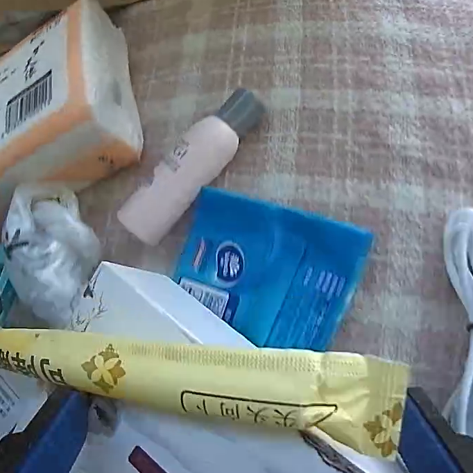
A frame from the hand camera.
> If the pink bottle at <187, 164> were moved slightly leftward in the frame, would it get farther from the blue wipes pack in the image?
Yes.
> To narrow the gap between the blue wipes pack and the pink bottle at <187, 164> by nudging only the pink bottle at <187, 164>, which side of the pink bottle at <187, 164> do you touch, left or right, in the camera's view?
Left.
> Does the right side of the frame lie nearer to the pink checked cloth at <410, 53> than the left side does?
Yes.
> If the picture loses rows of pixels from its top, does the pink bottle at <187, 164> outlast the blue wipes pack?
No.
